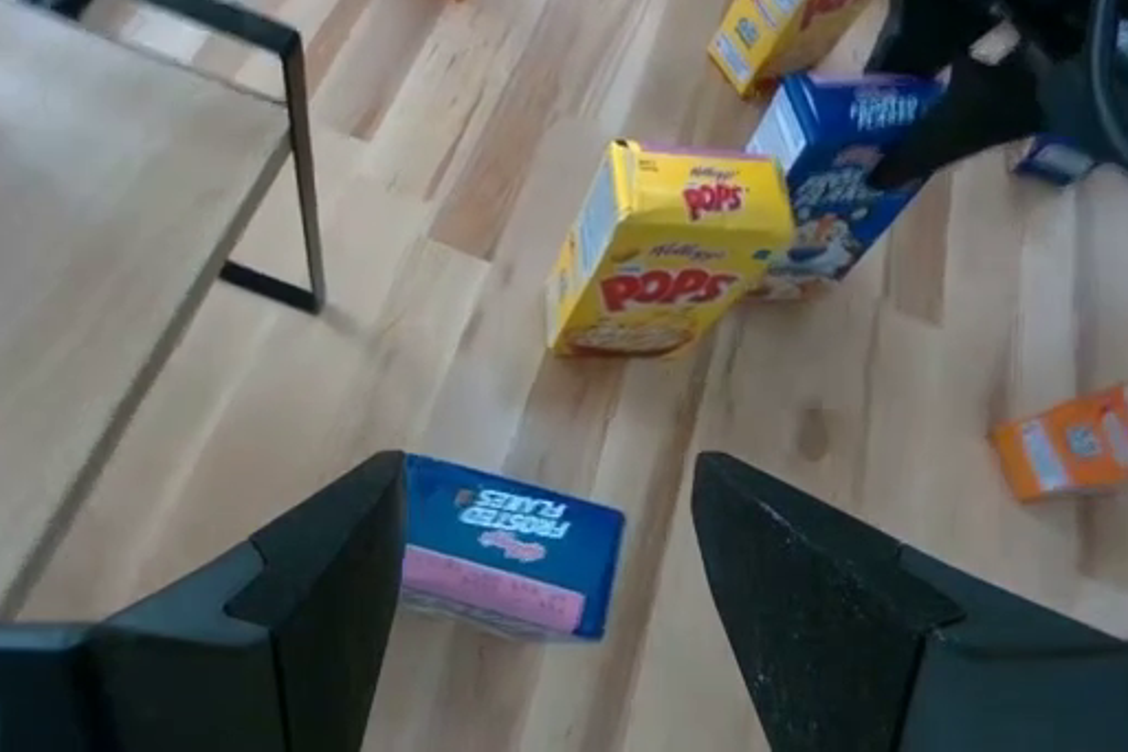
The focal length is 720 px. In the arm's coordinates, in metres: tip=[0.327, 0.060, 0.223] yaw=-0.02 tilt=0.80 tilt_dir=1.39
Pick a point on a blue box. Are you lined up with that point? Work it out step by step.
Blue box: at (513, 544)
Spot straight below the gripper: (473, 583)
Error right in the picture ≈ 0.012 m
Error up in the picture ≈ 0.011 m
Picture right, in the arm's axes = (cos(yaw), sin(yaw)) = (cos(-0.02), sin(-0.02)) = (1.000, -0.020)
Picture up, in the arm's axes = (-sin(yaw), cos(yaw)) = (0.020, 1.000)
Move = error right × picture right + error up × picture up = 0.012 × (1.000, -0.020) + 0.011 × (0.020, 1.000) = (0.012, 0.011) m
New position = tip + move = (0.327, 0.060) + (0.012, 0.011) = (0.339, 0.071) m
Distance to move = √(0.012² + 0.011²) = 0.016 m
Lined up (within 0.02 m)? 0.016 < 0.02, so yes
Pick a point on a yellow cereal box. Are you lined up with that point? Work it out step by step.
Yellow cereal box: at (682, 227)
Spot straight below the gripper: (473, 583)
Error right in the picture ≈ 0.080 m
Error up in the picture ≈ 0.134 m
Picture right, in the arm's axes = (cos(yaw), sin(yaw)) = (cos(-0.02), sin(-0.02)) = (1.000, -0.020)
Picture up, in the arm's axes = (-sin(yaw), cos(yaw)) = (0.020, 1.000)
Move = error right × picture right + error up × picture up = 0.080 × (1.000, -0.020) + 0.134 × (0.020, 1.000) = (0.083, 0.132) m
New position = tip + move = (0.327, 0.060) + (0.083, 0.132) = (0.410, 0.192) m
Distance to move = √(0.083² + 0.132²) = 0.156 m
Lined up (within 0.02 m)? 0.156 ≥ 0.02, so no
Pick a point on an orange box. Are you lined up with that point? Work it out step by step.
Orange box: at (1113, 436)
Spot straight below the gripper: (473, 583)
Error right in the picture ≈ 0.314 m
Error up in the picture ≈ 0.079 m
Picture right, in the arm's axes = (cos(yaw), sin(yaw)) = (cos(-0.02), sin(-0.02)) = (1.000, -0.020)
Picture up, in the arm's axes = (-sin(yaw), cos(yaw)) = (0.020, 1.000)
Move = error right × picture right + error up × picture up = 0.314 × (1.000, -0.020) + 0.079 × (0.020, 1.000) = (0.316, 0.073) m
New position = tip + move = (0.327, 0.060) + (0.316, 0.073) = (0.643, 0.133) m
Distance to move = √(0.316² + 0.073²) = 0.324 m
Lined up (within 0.02 m)? 0.324 ≥ 0.02, so no
